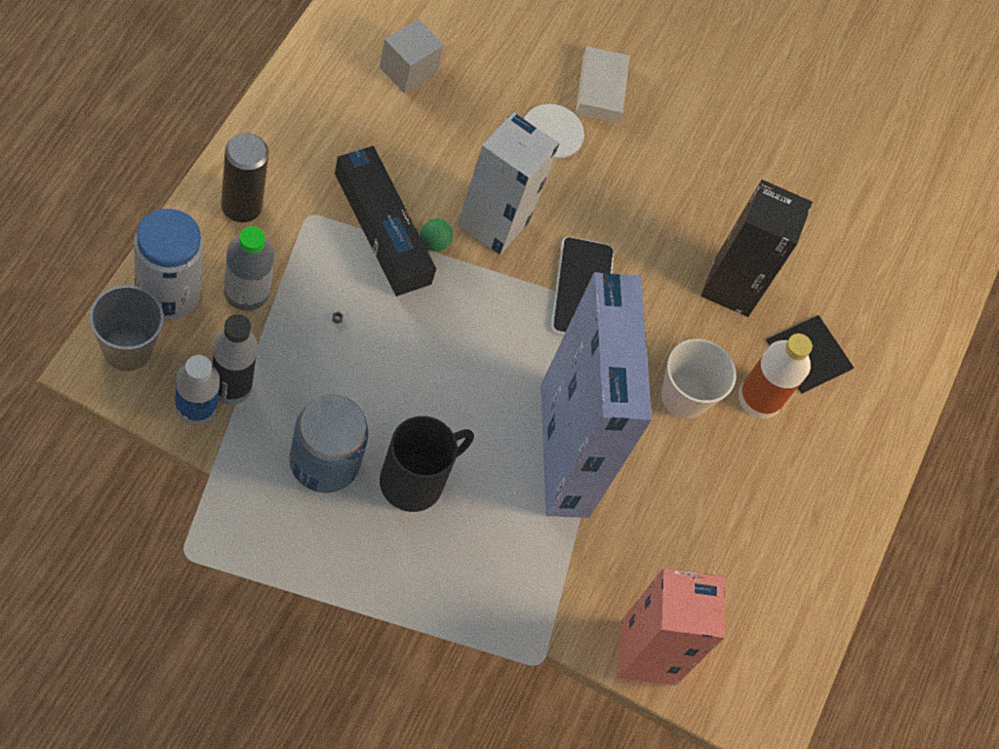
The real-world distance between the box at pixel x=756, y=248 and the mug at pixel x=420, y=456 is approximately 0.49 m.
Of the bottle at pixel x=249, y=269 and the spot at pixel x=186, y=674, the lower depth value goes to the bottle at pixel x=249, y=269.
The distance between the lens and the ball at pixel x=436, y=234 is 2.19 m.
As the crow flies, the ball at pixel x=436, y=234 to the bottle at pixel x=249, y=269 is 0.26 m.
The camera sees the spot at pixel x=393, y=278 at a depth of 2.17 m.
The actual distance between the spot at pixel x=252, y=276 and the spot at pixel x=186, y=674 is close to 0.90 m.
